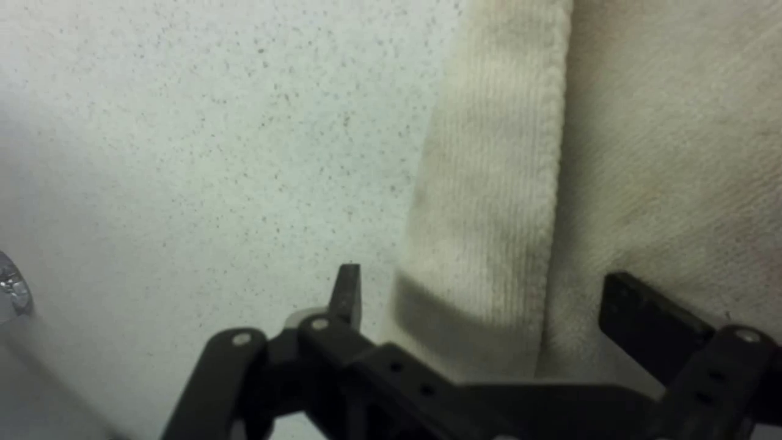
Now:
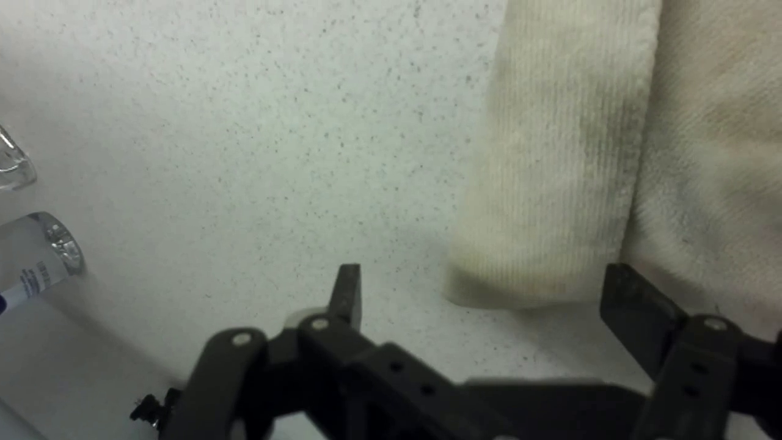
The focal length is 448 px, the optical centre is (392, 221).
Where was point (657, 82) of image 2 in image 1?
[560, 219]
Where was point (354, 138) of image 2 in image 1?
[289, 225]
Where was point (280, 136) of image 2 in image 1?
[221, 213]
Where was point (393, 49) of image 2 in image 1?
[325, 150]
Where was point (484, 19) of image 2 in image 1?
[406, 137]
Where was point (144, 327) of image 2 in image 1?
[87, 375]
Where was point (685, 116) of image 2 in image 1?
[587, 253]
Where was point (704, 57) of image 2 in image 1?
[601, 203]
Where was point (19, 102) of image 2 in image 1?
out of view
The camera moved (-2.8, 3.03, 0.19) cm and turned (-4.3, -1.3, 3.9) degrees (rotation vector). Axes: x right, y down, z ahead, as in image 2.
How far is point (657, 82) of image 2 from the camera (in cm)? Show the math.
Same point in image 1: (560, 219)
Lens distortion: small
Corrected for the turn = (560, 219) rotated by (4.3, 1.3, -3.9) degrees = (571, 173)
Parallax in y = 173 - 82 = 91 px
Pixels from centre = 173 - 221 = -48 px
Depth = (focal length * move down - pixels from centre * move ahead) / parallax = (448 * 3.03 - (-48) * 0.19) / 91 = (1357.44 - (-9.12)) / 91 = 1366.56 / 91 = 15.0 cm
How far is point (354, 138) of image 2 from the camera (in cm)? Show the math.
Same point in image 1: (289, 225)
Lens distortion: small
Corrected for the turn = (289, 225) rotated by (4.3, 1.3, -3.9) degrees = (299, 198)
Parallax in y = 198 - 138 = 60 px
Pixels from centre = 198 - 221 = -23 px
Depth = (focal length * move down - pixels from centre * move ahead) / parallax = (448 * 3.03 - (-23) * 0.19) / 60 = (1357.44 - (-4.37)) / 60 = 1361.81 / 60 = 22.7 cm
